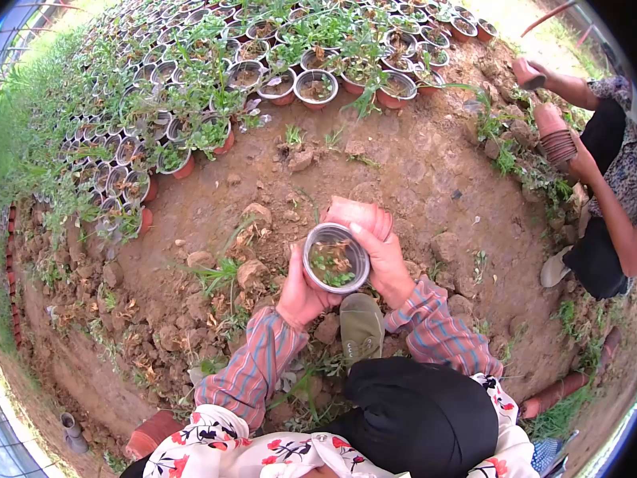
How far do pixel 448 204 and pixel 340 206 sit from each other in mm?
357

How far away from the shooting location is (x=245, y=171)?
1.867 feet

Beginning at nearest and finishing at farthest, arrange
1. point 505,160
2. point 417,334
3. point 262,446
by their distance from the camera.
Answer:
point 262,446 → point 417,334 → point 505,160

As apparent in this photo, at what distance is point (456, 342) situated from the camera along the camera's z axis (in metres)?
0.286

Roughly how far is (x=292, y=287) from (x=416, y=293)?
18.0 centimetres

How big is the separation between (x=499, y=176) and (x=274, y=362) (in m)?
0.735

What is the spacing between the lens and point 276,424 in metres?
0.517

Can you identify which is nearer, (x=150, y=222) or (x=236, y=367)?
(x=236, y=367)

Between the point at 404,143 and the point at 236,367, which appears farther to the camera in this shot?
the point at 404,143

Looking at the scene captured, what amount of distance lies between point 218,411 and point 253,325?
0.149m

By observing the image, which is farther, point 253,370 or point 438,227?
point 438,227

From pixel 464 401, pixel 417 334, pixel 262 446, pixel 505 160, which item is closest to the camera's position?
pixel 464 401

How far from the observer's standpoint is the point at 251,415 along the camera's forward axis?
28.9cm

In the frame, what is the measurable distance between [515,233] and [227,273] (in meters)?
0.778

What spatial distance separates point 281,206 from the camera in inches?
21.97

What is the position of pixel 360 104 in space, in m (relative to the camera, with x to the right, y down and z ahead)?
(0.086, -0.265, 0.423)

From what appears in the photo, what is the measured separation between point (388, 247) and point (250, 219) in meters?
0.296

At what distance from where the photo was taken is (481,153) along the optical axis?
21.73 inches

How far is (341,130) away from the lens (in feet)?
1.818

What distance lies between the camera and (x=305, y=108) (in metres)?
0.561

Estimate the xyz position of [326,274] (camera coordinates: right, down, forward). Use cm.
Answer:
(1.2, 5.0, 34.1)

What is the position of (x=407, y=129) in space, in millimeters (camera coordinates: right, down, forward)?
(232, -280, 554)

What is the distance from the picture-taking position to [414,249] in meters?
0.555
